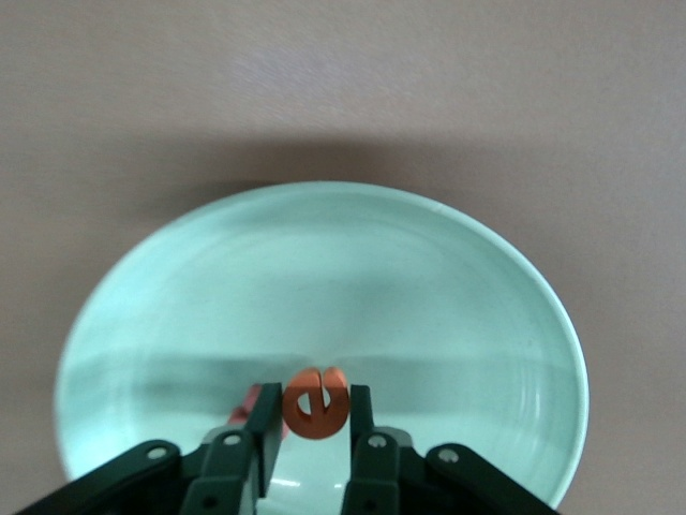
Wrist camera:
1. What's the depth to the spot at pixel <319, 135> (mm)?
Around 151 mm
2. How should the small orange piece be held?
Grip it gently by its sides
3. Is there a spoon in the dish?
No, there is no spoon in the dish.
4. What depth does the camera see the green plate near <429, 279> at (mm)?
Around 161 mm
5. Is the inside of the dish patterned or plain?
Plain and slightly glossy
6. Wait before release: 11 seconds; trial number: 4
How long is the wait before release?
11 seconds
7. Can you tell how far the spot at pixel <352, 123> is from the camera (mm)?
Around 150 mm
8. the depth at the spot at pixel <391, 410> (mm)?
Around 179 mm
